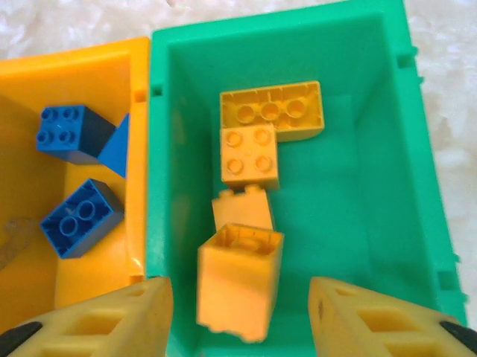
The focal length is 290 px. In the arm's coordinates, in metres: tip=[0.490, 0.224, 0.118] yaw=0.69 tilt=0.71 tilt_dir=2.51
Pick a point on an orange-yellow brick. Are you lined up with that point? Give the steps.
Orange-yellow brick: pixel (240, 279)
Spot straight below the gripper: (252, 284)
Gap right in the image ≈ -0.005 m
Gap up in the image ≈ 0.002 m
Image right, in the arm's axes = (cos(yaw), sin(yaw)) = (cos(0.69), sin(0.69)) = (0.771, 0.637)
Image up, in the arm's axes = (-sin(yaw), cos(yaw)) = (-0.637, 0.771)
Move = gap right × image right + gap up × image up = -0.005 × (0.771, 0.637) + 0.002 × (-0.637, 0.771) = (-0.005, -0.002) m
New position = tip + move = (0.490, 0.224) + (-0.005, -0.002) = (0.485, 0.222) m
Distance to move = √((-0.005)² + (-0.002)²) = 0.005 m
Lined up (within 0.02 m)? 0.005 < 0.02, so yes
